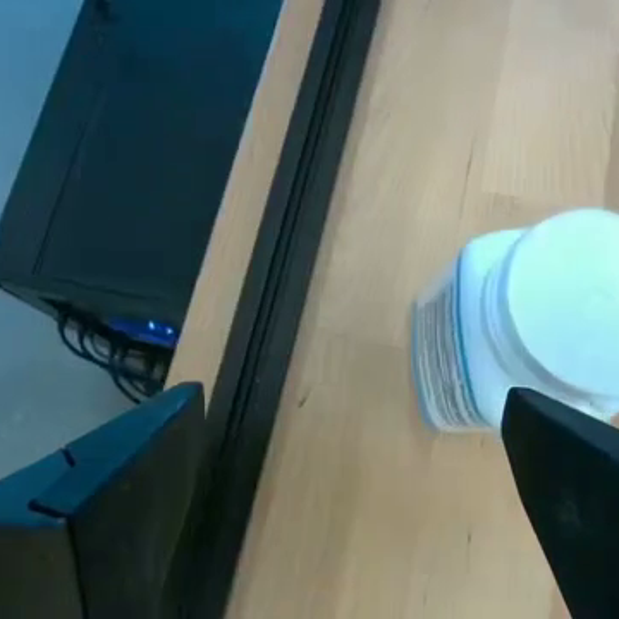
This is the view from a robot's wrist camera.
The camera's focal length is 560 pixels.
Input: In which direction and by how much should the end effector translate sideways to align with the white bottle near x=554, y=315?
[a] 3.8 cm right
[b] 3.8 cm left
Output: a
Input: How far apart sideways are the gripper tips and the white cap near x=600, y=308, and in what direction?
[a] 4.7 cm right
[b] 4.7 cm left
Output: a
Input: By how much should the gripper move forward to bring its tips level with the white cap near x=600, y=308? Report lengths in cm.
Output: 0.6 cm
